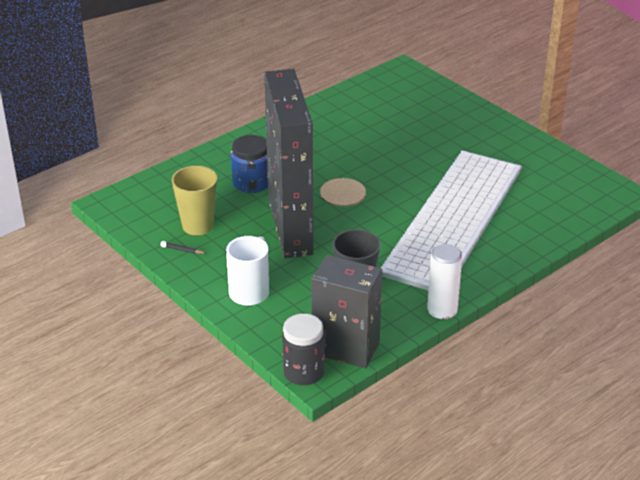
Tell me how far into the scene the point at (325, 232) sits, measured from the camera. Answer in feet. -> 7.8 ft
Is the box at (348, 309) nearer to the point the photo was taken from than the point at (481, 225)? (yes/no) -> yes
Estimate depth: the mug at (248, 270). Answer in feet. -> 7.1 ft
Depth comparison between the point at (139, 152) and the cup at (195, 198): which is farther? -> the point at (139, 152)
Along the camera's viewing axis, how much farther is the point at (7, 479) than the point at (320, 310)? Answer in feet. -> 3.0 ft
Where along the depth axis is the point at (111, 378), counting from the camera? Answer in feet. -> 10.6 ft
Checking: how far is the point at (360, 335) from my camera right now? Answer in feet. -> 6.7 ft
